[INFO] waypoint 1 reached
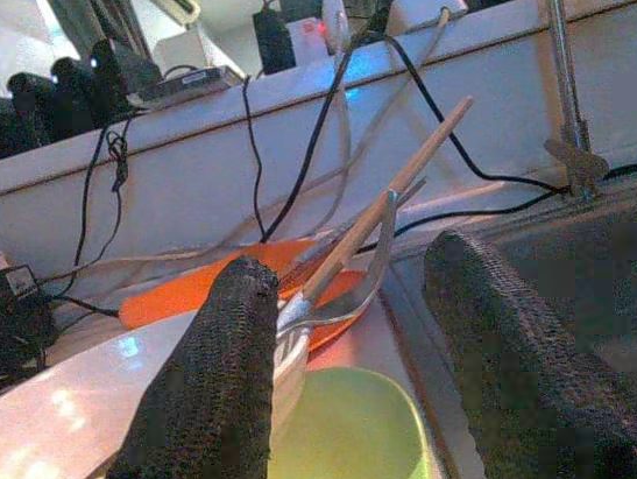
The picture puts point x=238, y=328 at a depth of 7.6 cm.
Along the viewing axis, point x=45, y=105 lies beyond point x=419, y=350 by 32.0 cm.
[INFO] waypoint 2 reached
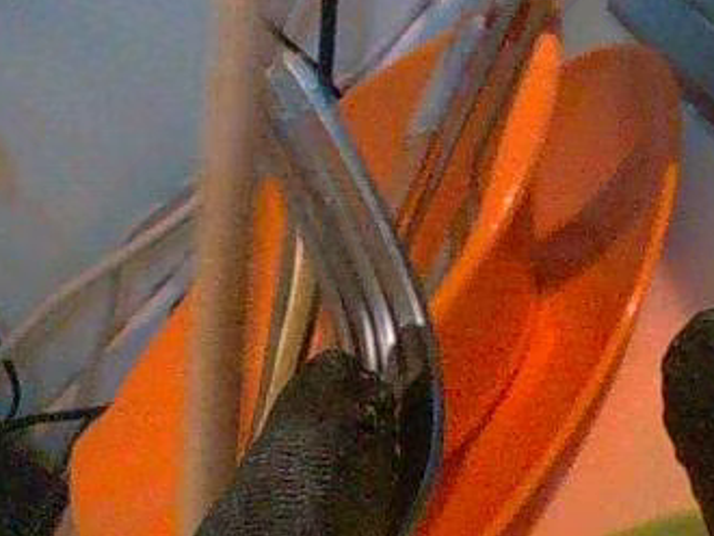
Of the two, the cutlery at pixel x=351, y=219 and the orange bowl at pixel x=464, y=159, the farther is the orange bowl.
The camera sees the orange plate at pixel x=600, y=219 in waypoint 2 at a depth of 23.3 cm.
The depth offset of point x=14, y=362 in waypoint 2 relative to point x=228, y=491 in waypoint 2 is 44.5 cm.
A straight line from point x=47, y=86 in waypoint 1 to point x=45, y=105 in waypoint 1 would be 2.5 cm long.
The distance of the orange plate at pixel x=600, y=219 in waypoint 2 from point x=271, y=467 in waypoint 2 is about 17.6 cm.
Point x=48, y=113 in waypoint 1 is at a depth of 62.3 cm.
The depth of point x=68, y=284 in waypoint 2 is 48.2 cm.
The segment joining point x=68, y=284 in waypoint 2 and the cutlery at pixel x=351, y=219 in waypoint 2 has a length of 40.3 cm.
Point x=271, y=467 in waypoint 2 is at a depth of 7.5 cm.
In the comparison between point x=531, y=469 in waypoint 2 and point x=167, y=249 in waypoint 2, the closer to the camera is point x=531, y=469 in waypoint 2.
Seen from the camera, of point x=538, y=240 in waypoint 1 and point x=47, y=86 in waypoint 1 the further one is point x=47, y=86 in waypoint 1.
